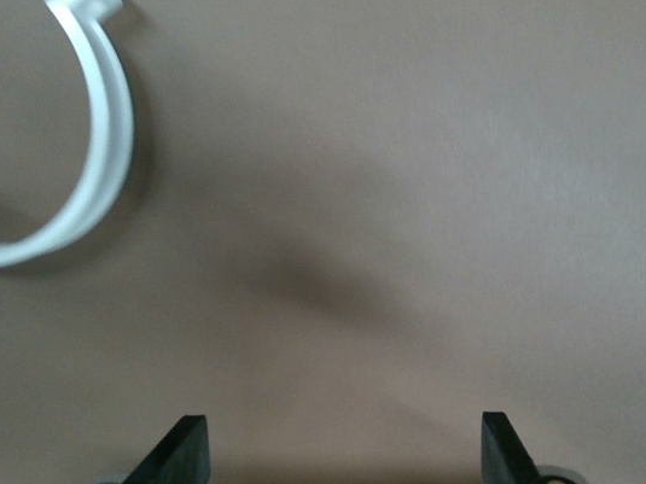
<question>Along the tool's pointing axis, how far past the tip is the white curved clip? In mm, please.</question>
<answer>71 millimetres in the pointing direction.</answer>
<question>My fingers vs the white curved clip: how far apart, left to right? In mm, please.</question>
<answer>About 128 millimetres to the left, I think.</answer>
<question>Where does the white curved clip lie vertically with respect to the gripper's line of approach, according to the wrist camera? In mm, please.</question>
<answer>Jog 174 millimetres up.</answer>
